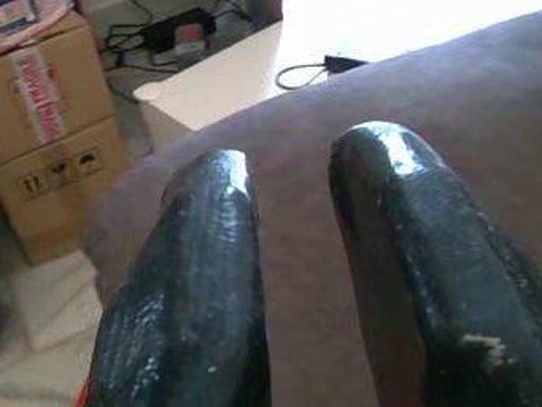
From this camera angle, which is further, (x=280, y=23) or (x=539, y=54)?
(x=280, y=23)

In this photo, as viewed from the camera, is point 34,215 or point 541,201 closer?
point 541,201

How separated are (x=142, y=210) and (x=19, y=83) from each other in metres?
0.680

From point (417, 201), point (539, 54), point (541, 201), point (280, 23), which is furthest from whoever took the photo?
point (280, 23)

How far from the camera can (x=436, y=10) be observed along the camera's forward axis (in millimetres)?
1062

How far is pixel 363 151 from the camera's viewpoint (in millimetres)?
87

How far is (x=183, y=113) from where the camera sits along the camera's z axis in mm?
909

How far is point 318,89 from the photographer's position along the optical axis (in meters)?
0.519

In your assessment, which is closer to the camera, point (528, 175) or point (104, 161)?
point (528, 175)

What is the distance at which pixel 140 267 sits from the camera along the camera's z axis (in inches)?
2.73

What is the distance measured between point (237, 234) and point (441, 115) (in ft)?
1.396

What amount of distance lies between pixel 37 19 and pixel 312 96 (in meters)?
0.675

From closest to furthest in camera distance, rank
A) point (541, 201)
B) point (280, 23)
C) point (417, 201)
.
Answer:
point (417, 201)
point (541, 201)
point (280, 23)

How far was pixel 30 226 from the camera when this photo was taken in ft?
3.772

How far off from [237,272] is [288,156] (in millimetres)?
385

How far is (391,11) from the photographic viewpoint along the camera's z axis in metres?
1.067

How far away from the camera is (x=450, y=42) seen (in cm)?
57.1

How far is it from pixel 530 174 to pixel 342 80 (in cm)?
16.5

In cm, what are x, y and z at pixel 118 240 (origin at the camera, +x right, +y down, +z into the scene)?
(-10.5, 2.5, 43.5)

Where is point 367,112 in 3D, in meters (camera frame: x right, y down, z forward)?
(0.071, -0.068, 0.478)

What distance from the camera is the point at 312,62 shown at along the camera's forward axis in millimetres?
970

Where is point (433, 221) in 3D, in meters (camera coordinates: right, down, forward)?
(0.017, 0.002, 0.069)

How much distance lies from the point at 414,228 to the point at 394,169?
0.012 m
